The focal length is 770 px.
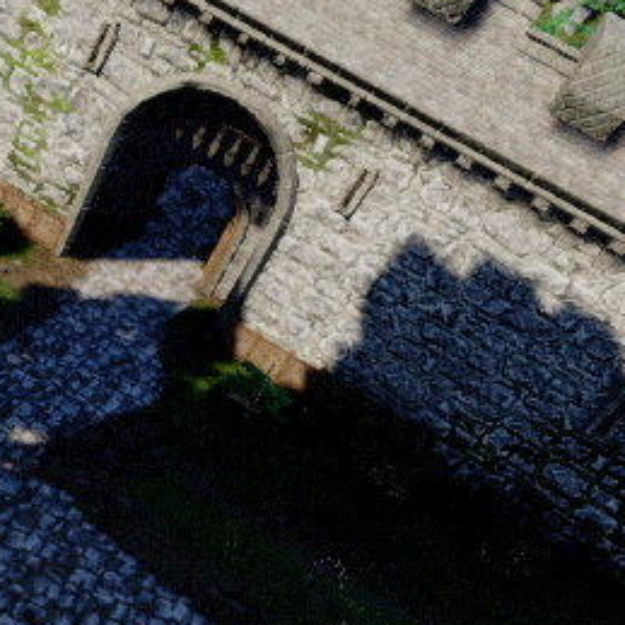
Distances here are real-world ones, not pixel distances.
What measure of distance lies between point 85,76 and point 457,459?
47.1 feet

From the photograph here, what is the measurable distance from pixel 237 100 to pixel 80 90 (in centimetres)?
429

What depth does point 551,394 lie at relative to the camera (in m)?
21.1

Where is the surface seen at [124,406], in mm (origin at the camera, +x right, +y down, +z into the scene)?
(-4424, 2152, 17707)

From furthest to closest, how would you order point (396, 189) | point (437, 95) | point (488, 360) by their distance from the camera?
point (488, 360) > point (396, 189) > point (437, 95)

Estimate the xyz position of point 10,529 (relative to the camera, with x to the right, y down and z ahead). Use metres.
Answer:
(-5.35, 3.81, 13.31)

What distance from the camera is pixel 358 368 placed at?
847 inches

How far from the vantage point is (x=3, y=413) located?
50.8ft

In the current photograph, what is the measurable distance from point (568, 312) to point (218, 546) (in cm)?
1040

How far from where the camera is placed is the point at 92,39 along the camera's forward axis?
60.6ft

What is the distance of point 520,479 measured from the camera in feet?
73.0

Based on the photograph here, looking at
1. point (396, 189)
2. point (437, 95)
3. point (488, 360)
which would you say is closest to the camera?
point (437, 95)

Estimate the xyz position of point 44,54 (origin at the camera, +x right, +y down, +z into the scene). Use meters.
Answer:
(-7.00, -6.76, 18.93)

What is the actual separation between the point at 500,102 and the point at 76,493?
12321 millimetres

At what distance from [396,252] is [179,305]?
664cm

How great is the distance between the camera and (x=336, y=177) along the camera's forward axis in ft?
63.4

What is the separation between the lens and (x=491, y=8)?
1680cm

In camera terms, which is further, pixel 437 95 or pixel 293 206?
pixel 293 206

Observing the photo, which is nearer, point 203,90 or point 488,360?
point 203,90

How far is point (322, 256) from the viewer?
798 inches

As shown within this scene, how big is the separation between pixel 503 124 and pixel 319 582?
34.8 ft

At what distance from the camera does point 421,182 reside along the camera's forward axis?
19111mm
